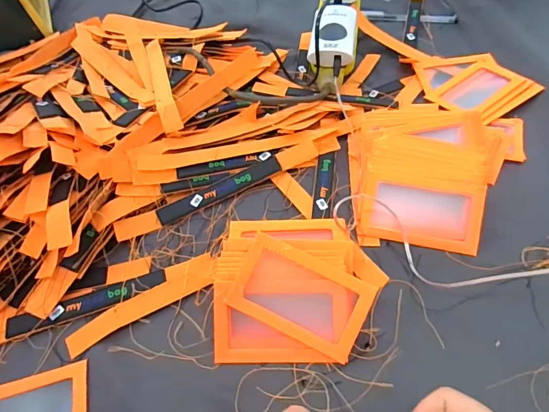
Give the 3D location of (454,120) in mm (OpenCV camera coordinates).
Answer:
(180, -85, 386)

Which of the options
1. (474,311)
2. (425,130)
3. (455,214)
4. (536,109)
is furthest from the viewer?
(536,109)

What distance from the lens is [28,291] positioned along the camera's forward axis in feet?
1.140

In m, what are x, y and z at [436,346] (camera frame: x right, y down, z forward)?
(0.127, 0.110, 0.303)

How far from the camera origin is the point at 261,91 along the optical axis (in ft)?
1.594

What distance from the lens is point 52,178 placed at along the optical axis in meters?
0.363

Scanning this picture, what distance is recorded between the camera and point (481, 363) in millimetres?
293

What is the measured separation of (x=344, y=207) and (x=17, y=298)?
1.027 feet

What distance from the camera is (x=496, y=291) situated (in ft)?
1.066

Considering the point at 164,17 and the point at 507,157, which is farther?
the point at 164,17

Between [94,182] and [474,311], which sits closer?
[474,311]

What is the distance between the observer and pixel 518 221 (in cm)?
36.9

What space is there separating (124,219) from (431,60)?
0.429 metres

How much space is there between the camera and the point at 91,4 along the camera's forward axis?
68.7cm

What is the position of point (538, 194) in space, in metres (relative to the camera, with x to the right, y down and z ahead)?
(0.259, -0.012, 0.379)

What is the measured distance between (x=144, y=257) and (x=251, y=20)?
42.0 cm

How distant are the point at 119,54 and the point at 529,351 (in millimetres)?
568

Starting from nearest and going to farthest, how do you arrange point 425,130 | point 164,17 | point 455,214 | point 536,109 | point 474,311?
point 474,311 < point 455,214 < point 425,130 < point 536,109 < point 164,17

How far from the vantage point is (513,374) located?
0.287 meters

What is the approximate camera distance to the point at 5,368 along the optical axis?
1.045 ft

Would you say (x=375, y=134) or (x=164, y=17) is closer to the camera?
(x=375, y=134)

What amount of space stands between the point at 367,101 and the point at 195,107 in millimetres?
204

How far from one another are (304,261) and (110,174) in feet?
0.705
